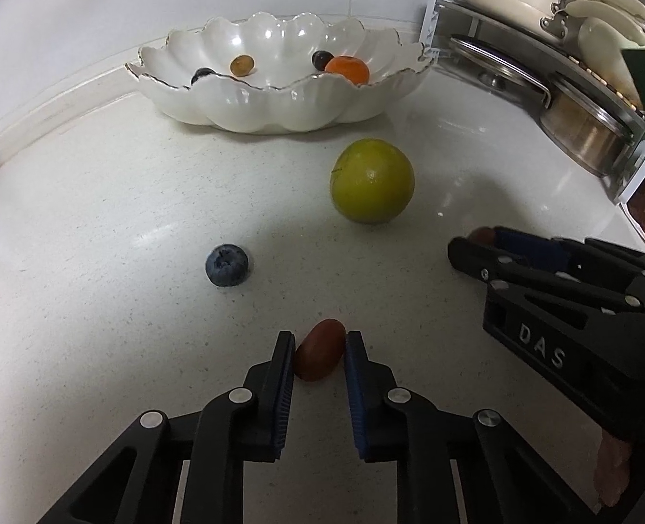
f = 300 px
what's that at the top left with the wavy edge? it's a shiny white bowl with a scalloped, dark-trimmed rim.
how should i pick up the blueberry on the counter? close the grip gently around its sides and stop as soon as it's held, since squeezing hard could squash it.
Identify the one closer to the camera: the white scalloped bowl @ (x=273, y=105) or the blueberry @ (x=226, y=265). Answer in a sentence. The blueberry is closer to the camera.
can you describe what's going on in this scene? a black two-fingered gripper is reaching over a pale speckled counter, with a small reddish-brown oval item between its tips. a few round fruits sit further back, near a scalloped white bowl with more small pieces in it. another black gripper comes in from the right, and there's a rack with dishes and metal cookware behind it.
